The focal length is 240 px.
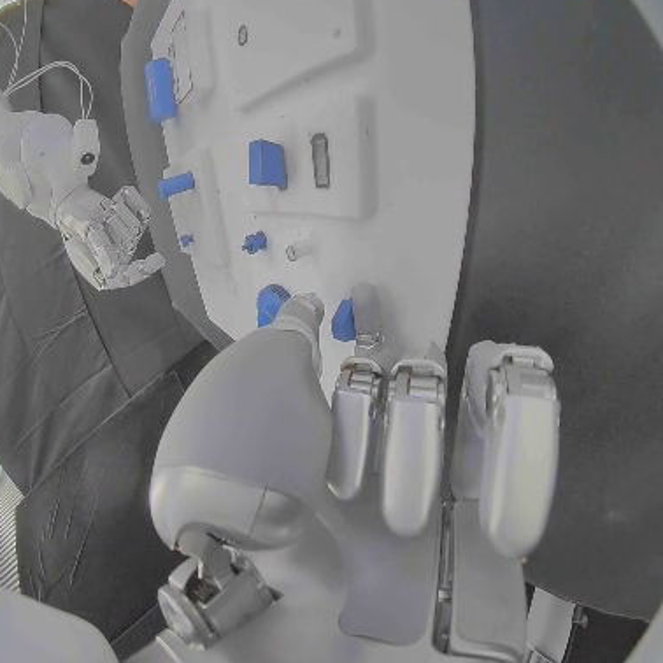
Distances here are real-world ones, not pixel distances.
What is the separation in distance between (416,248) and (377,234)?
2.2cm

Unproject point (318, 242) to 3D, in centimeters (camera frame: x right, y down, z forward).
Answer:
(-0.9, -4.8, 15.4)

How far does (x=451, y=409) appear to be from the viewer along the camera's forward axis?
0.139 metres

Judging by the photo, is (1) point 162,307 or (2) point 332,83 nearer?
(2) point 332,83

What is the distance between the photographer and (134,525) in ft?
1.670

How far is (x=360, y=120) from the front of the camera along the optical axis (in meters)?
0.096

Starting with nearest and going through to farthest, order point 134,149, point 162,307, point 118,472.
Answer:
point 134,149 → point 118,472 → point 162,307

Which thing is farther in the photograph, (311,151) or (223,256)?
(223,256)

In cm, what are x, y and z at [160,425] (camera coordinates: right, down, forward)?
(-68.3, 30.7, 77.3)

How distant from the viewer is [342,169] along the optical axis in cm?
11.1

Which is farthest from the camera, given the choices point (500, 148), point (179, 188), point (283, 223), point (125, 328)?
point (125, 328)

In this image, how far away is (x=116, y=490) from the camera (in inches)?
22.65

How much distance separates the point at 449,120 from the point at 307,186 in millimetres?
83

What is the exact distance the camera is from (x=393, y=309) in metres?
0.138

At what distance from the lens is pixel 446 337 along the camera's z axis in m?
0.122

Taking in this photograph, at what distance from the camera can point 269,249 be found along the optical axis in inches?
7.59

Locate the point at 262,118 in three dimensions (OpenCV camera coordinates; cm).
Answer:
(-4.6, -11.9, 13.5)

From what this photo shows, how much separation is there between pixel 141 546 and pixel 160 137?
0.877 meters

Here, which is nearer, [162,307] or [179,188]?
[179,188]

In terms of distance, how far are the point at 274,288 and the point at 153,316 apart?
47.78 inches

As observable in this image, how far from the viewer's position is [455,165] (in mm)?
84

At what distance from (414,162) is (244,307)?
0.227m

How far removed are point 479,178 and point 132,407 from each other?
4.163ft
